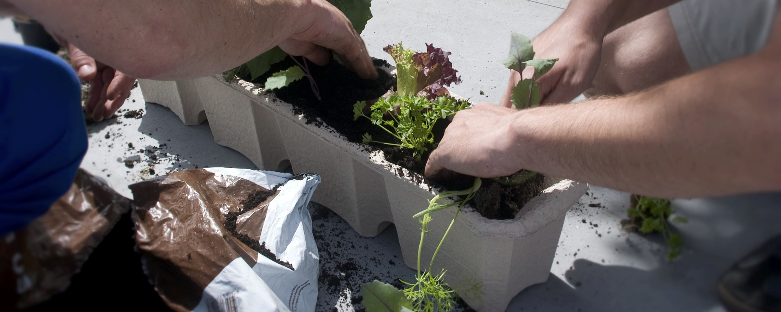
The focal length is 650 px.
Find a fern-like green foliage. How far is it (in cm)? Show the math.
Position in the image: (409, 118)
Edge pixels: (354, 119), (468, 106)
Apparent size = √((468 − 354)² + (119 − 106)²) = 115 px
Actual size ≈ 18.0 cm
Distance = focal length × actual size ÷ apparent size = 650 × 18.0 ÷ 115 = 101.7 cm
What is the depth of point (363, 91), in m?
1.184
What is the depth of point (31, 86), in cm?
60.5
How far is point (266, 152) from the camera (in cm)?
137.2
